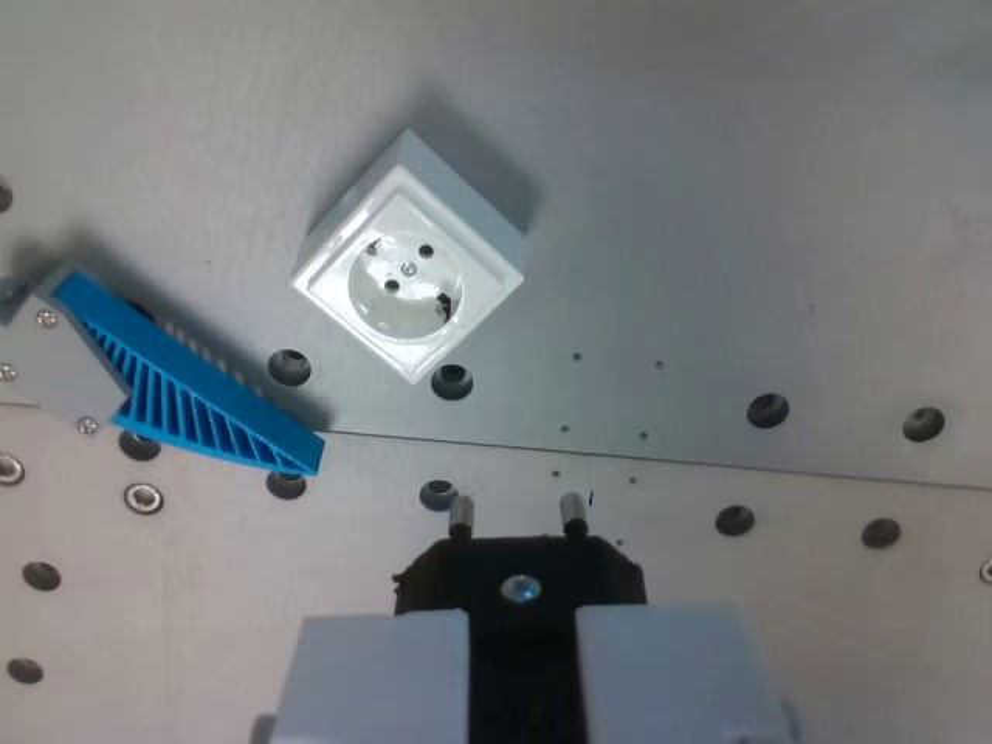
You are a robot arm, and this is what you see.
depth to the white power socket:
13.7 in
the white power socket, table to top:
2.0 in
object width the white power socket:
2.6 in
